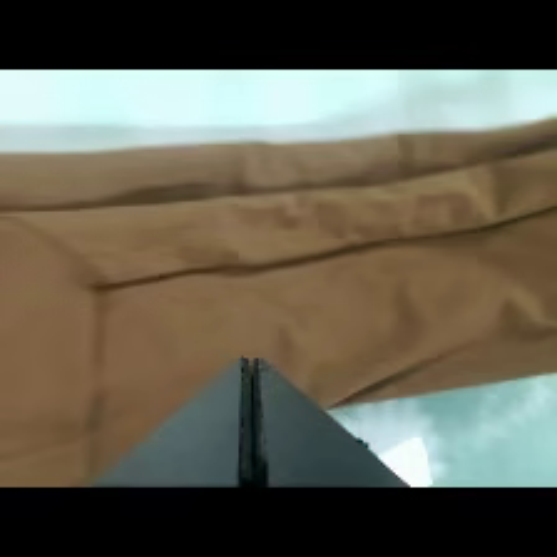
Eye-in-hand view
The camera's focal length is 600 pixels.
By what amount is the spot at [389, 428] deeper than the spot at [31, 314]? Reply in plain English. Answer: About 4.8 inches further away.
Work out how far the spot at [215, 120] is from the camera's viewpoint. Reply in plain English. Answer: That's 13.3 inches.
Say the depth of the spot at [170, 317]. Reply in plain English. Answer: It's 12.6 inches away.
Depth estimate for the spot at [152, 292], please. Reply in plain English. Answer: About 12.5 inches.
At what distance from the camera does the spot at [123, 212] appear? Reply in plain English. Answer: Around 12.1 inches.
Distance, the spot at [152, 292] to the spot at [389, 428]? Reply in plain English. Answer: I'd say 7.6 inches.
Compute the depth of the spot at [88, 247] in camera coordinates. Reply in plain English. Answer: Around 11.7 inches.
